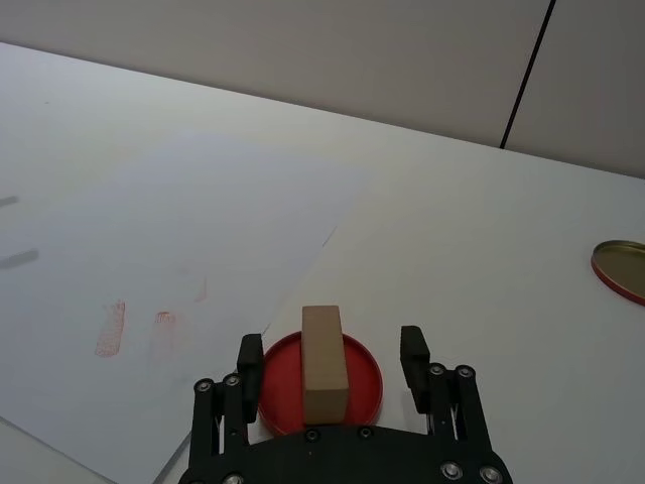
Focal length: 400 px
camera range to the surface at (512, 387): 221 millimetres
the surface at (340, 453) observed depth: 107 millimetres
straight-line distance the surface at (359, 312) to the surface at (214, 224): 135 millimetres
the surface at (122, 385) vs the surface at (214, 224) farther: The surface at (214, 224)
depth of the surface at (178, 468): 179 millimetres
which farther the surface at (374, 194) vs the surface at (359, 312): The surface at (374, 194)
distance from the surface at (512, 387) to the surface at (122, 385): 212 millimetres
